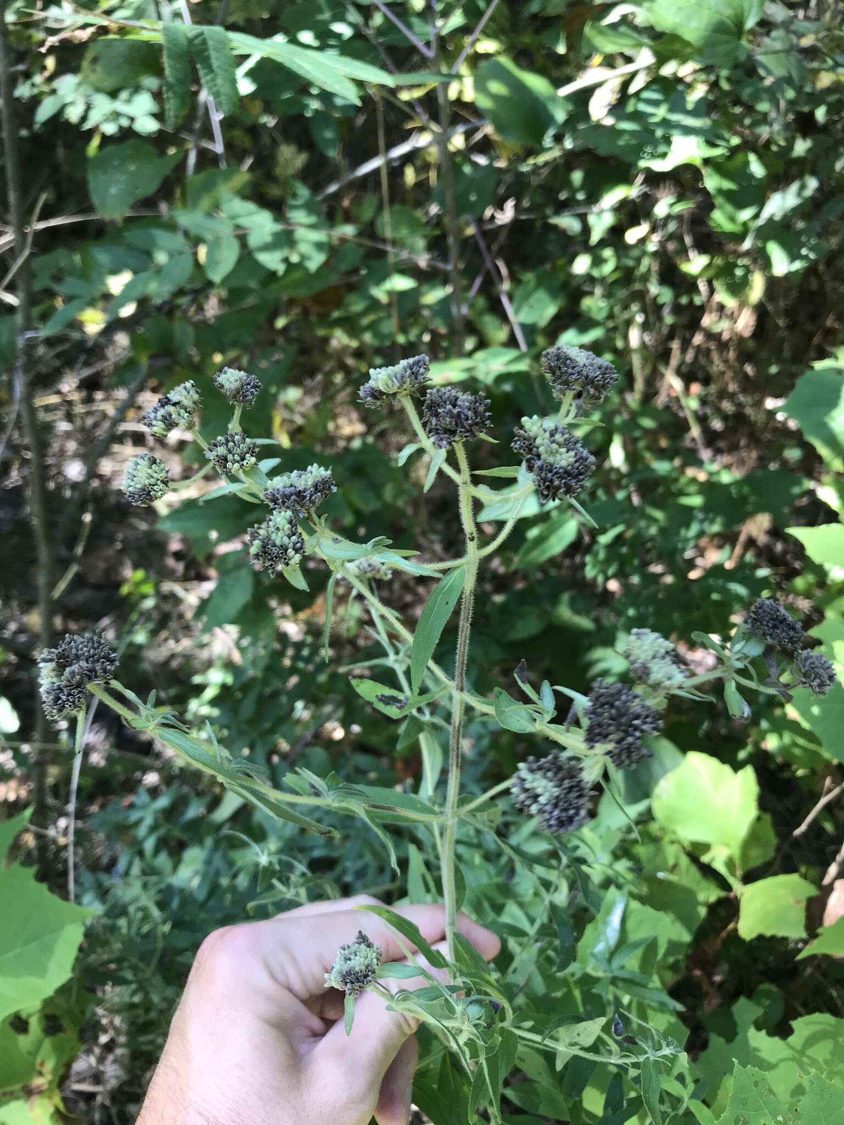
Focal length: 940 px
<question>The green leaf located at (434, 621): how long? Reply in plain English.</question>
<answer>Approximately 3.9 cm.</answer>
<question>How far off is the green leaf located at (434, 621) from whoever took this picture? Reply in plain English.</question>
<answer>I'd say 27.9 cm.</answer>
<question>What distance is the plant stem located at (458, 699) from the camera at? Reply in plain English.</question>
<answer>I'd estimate 30.3 cm.</answer>
<question>Tell me how wide the plant stem located at (458, 699) is. Reply in plain English.</question>
<answer>Something like 0.3 cm.</answer>
